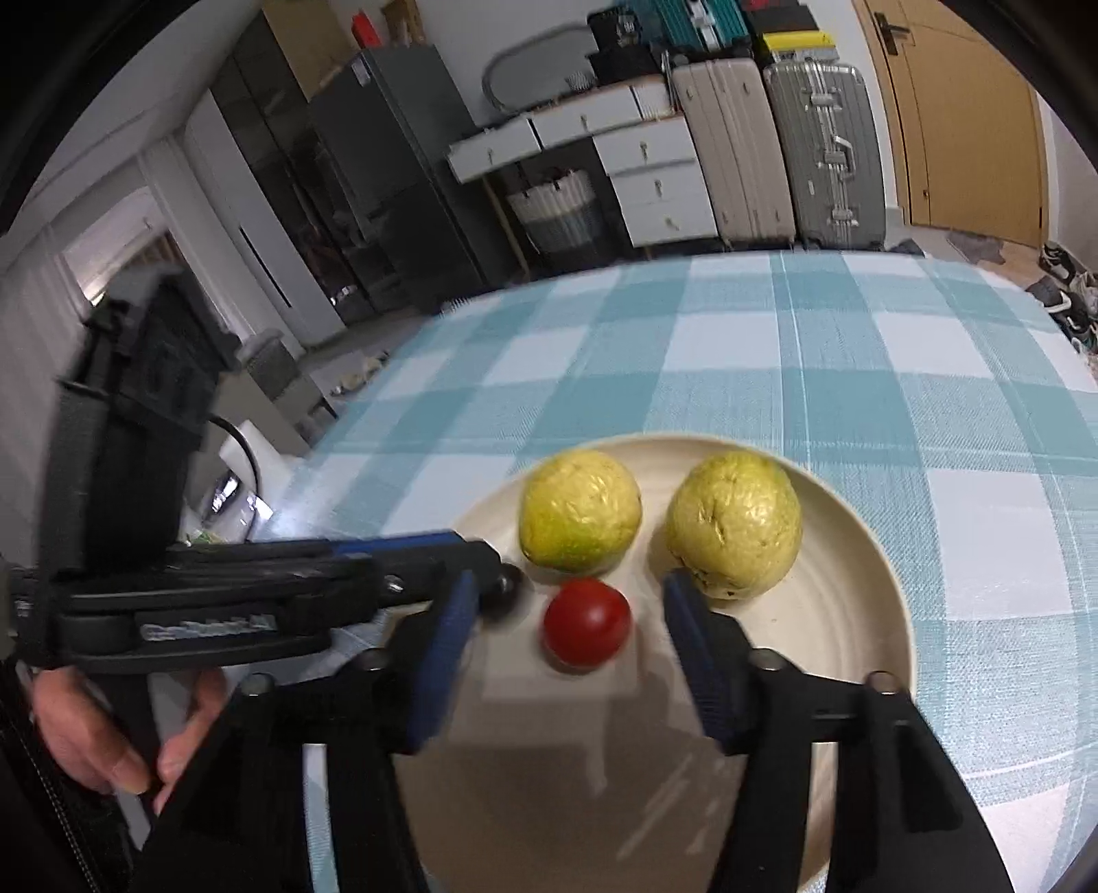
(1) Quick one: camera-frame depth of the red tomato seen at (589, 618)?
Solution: I'd estimate 5.2 in.
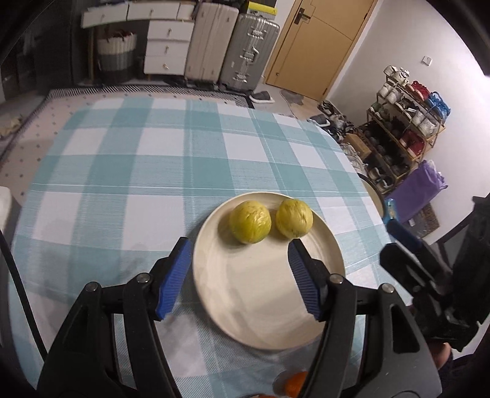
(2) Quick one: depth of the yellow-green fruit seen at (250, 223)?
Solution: I'd estimate 7.5 in.
